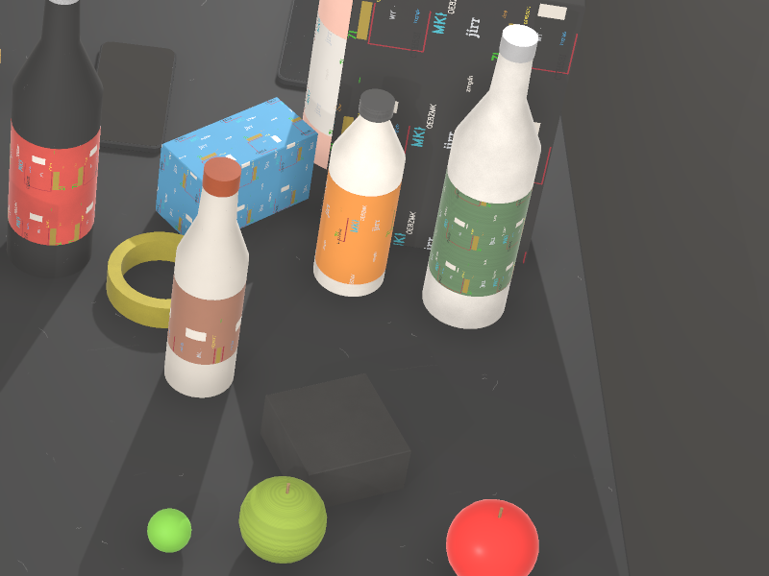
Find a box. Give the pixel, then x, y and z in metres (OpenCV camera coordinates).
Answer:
(260, 154), at (-0.111, -0.121, 2.176)

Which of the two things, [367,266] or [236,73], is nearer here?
[367,266]

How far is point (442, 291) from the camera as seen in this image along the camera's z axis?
2.144 meters

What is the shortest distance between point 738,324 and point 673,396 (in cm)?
27.3

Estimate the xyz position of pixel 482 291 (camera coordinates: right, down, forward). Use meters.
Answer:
(0.086, 0.003, 2.133)

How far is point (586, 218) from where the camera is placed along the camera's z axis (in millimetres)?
3327

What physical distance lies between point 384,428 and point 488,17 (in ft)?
1.187

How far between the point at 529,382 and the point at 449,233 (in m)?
0.150

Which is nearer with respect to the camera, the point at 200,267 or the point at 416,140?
the point at 200,267

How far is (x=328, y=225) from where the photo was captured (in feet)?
7.000

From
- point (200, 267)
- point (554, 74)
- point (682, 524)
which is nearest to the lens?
point (200, 267)

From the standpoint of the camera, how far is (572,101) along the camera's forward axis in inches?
137.31

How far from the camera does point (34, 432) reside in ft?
6.568

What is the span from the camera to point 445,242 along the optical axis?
2.112m

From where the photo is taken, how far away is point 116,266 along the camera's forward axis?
212.6 cm

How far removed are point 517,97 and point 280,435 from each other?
1.126ft

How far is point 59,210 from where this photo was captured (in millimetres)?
2085

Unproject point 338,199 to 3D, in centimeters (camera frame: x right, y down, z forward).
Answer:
(-4.0, -7.7, 210.5)
